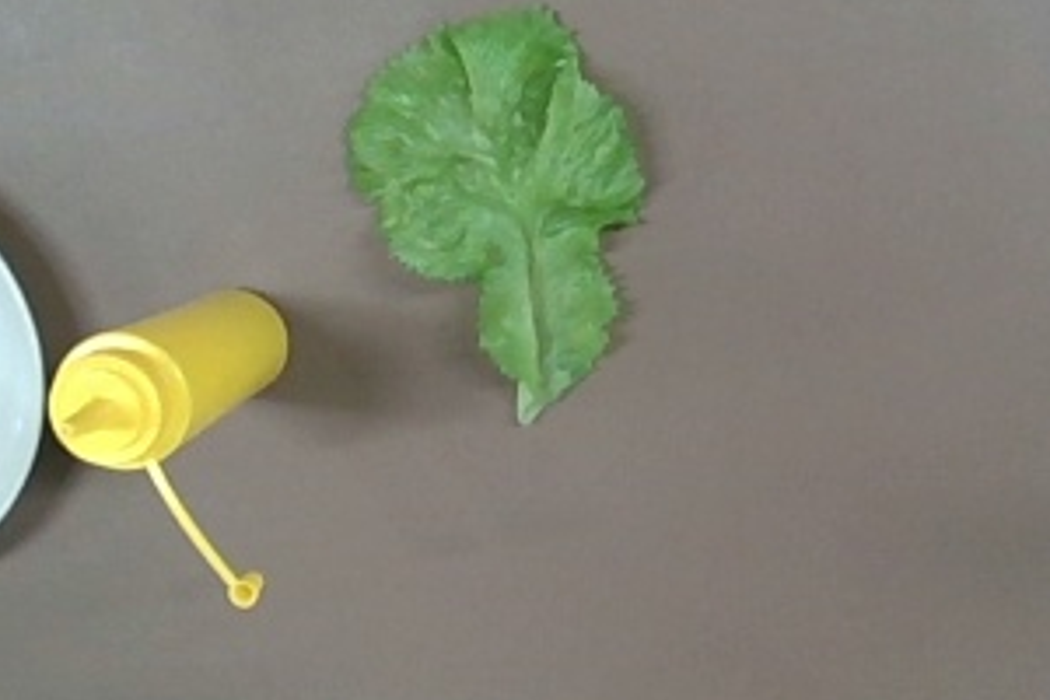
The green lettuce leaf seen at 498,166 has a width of 110mm.
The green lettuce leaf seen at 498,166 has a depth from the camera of 571mm.
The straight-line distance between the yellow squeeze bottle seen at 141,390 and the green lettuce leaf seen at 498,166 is 183mm.
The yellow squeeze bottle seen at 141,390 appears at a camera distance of 461mm.
